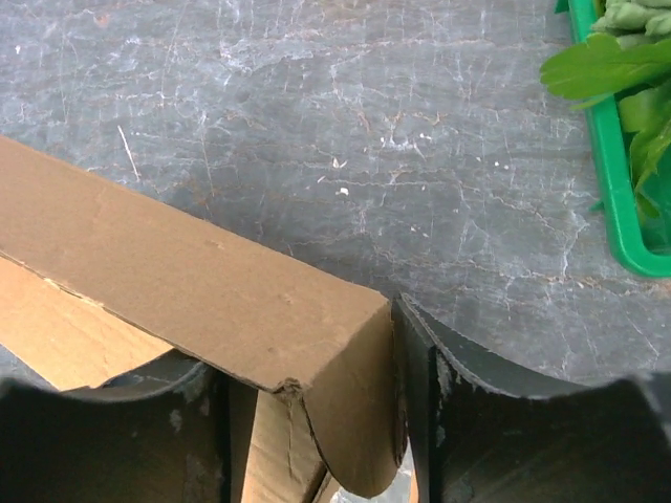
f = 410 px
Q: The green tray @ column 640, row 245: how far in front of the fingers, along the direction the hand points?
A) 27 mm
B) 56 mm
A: B)
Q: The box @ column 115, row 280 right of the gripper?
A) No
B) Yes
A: A)
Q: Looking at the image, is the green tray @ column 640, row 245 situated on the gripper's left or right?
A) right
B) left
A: A)
